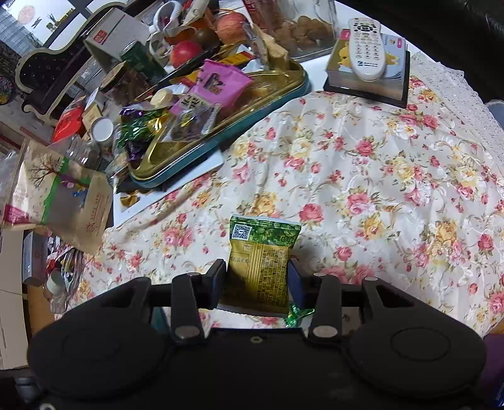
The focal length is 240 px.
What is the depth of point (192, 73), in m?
0.315
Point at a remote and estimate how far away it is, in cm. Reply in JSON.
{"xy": [366, 51], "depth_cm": 23.1}
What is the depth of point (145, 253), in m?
0.327
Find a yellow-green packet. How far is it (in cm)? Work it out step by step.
Position in the image: (261, 242)
Edge pixels: (255, 310), (266, 217)
Size in the image = sqrt((266 - 255)^2 + (310 - 217)^2) = 94 px
Physical size ≈ 6.1 cm
Depth = focal length * physical size / size in the image = 240 * 6.1 / 94 = 15.6 cm
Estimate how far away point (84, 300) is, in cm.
33.2
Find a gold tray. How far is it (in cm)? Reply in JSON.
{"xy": [270, 86], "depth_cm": 31.0}
